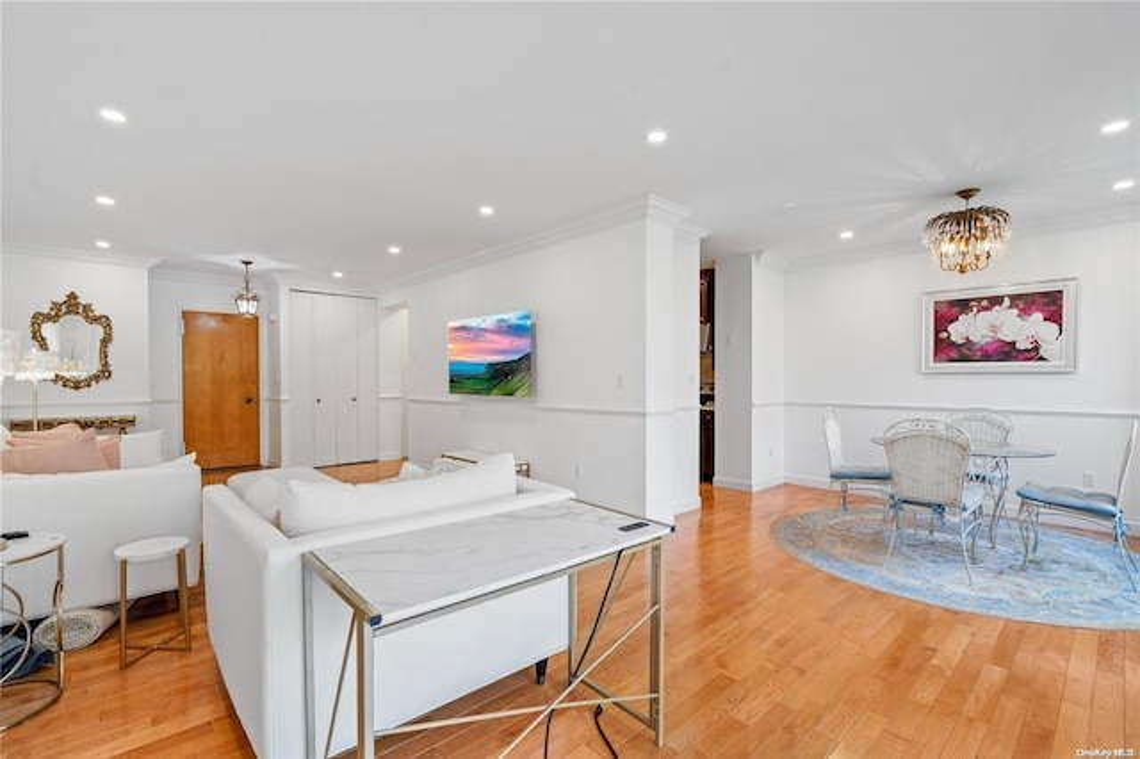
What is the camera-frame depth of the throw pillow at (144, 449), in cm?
346.7
